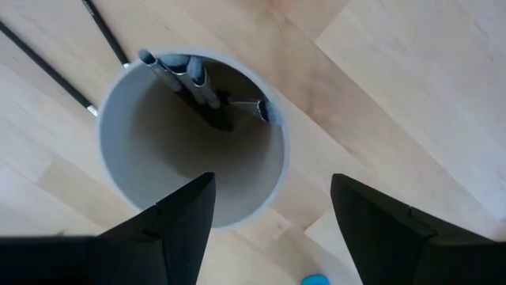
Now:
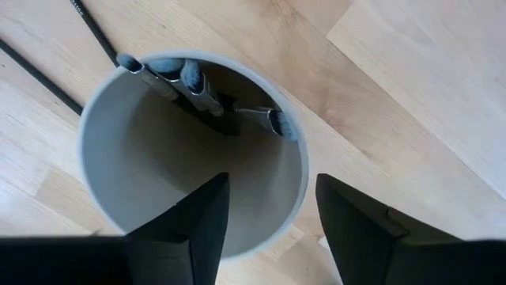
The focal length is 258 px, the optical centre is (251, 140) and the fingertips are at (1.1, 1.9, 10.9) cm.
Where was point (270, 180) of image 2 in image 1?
[259, 165]
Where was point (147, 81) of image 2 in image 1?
[158, 74]
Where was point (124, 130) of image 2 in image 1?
[134, 115]
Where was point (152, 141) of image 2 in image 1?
[156, 128]
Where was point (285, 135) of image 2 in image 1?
[271, 121]
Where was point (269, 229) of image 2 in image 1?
[248, 209]
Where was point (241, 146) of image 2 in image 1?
[234, 139]
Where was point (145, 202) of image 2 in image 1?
[149, 185]
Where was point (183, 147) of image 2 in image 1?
[182, 136]
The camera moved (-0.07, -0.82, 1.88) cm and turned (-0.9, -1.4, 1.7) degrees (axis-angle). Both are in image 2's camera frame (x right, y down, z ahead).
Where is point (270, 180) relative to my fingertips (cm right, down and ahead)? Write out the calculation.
Match in image 1: (259, 165)
Lens distortion: small
With the camera's turn undone = (259, 165) rotated by (0.9, 1.4, -1.7) degrees = (266, 161)
Disparity in y = 161 - 180 = -19 px
Pixels from centre = 161 - 140 = 21 px
Depth = (focal length × move down - pixels from centre × move ahead) / disparity = (258 × (-0.82) - 21 × 1.88) / (-19) = (-211.56 - 39.48) / (-19) = -251.04 / (-19) = 13.2 cm
Right of the camera = (x - centre x) × depth / focal length = (270 - 251) × 13.2 / 258 = 1.0 cm
Down from the camera = (y - centre y) × depth / focal length = (180 - 140) × 13.2 / 258 = 2.0 cm
Offset = (right, down, depth) - fingertips = (1.0, 2.0, 13.2) - (1.1, 1.9, 10.9) = (-0.1, 0.1, 2.3) cm
If I closed now, would that point be between the fingertips? no
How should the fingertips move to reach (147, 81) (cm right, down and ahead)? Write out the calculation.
Match in image 1: (158, 74)
Lens distortion: small
With the camera's turn undone = (158, 74) rotated by (0.9, 1.4, -1.7) degrees = (163, 73)
Disparity in x = 163 - 147 = 16 px
Pixels from centre = 163 - 251 = -88 px
Depth = (focal length × move right - pixels from centre × move ahead) / disparity = (258 × (-0.07) - (-88) × 1.88) / 16 = (-18.06 - (-165.44)) / 16 = 147.38 / 16 = 9.2 cm
Right of the camera = (x - centre x) × depth / focal length = (147 - 251) × 9.2 / 258 = -3.7 cm
Down from the camera = (y - centre y) × depth / focal length = (81 - 140) × 9.2 / 258 = -2.1 cm
Offset = (right, down, depth) - fingertips = (-3.7, -2.1, 9.2) - (1.1, 1.9, 10.9) = (-4.8, -4.0, -1.7) cm
If I closed now, would that point be between the fingertips? no
